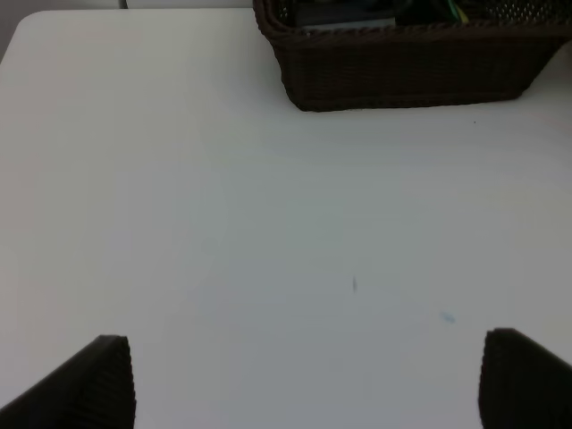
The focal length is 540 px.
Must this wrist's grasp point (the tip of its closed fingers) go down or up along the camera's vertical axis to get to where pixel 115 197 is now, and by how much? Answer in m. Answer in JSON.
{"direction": "up", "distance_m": 0.047}

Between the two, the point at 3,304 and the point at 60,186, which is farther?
the point at 60,186

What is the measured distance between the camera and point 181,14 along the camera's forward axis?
62.8 cm

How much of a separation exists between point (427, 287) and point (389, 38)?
0.667ft

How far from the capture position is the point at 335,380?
0.380m

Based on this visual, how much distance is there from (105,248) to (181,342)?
10.7cm

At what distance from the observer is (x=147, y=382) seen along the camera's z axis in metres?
0.376

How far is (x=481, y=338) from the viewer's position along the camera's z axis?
401 mm

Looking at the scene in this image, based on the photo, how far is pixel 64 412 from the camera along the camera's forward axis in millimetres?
90

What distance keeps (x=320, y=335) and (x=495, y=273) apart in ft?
0.497

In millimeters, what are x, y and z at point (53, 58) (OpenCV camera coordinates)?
(-250, -168, 576)

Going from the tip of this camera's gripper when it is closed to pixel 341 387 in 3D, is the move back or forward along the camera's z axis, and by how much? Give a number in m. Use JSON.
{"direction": "forward", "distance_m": 0.253}

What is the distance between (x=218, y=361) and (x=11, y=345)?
5.84 inches

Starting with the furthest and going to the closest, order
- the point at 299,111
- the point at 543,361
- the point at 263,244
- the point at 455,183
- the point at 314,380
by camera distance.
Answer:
1. the point at 299,111
2. the point at 455,183
3. the point at 263,244
4. the point at 314,380
5. the point at 543,361

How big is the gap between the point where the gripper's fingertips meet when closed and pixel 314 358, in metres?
0.275

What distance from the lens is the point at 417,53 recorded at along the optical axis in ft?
1.541

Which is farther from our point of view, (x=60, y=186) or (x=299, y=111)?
(x=299, y=111)

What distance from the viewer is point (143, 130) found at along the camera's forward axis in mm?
519

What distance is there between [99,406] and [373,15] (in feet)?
1.624

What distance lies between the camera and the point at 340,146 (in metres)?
0.514

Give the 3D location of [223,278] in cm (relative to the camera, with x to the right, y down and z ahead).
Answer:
(-5.3, 4.7, 42.6)

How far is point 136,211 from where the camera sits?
1.517 feet

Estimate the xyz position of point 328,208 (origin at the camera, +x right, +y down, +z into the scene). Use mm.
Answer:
(33, -8, 470)

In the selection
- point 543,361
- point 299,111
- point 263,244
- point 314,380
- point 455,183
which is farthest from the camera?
point 299,111

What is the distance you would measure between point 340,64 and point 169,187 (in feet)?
0.606

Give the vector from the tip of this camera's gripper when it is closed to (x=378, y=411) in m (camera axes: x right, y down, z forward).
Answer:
(0.056, 0.100, 0.244)

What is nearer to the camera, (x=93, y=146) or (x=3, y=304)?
(x=3, y=304)
